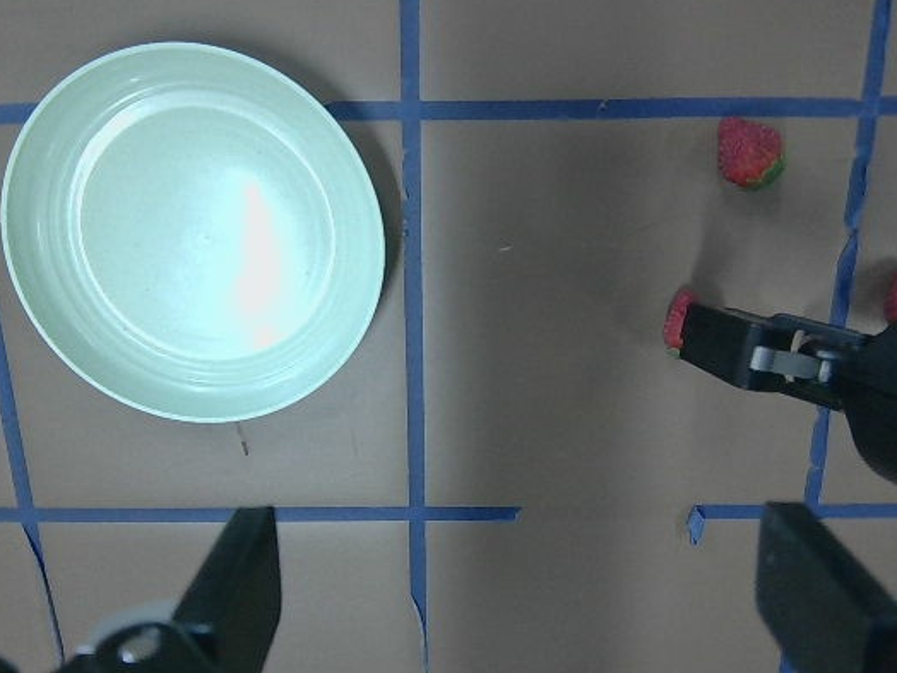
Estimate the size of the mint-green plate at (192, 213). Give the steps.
True size ≈ 19.5 cm
Opposite edges: (4, 232), (382, 232)
Size in the image = 382 - 4 = 378 px
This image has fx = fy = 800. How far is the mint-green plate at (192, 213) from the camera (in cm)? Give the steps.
Depth = focal length * true size / size in the image = 800 * 19.5 / 378 = 41.3 cm
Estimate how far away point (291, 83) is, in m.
0.390
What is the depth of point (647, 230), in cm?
43.2
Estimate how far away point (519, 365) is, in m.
0.455
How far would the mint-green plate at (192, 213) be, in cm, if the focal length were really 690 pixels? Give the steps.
Depth = focal length * true size / size in the image = 690 * 19.5 / 378 = 35.6 cm
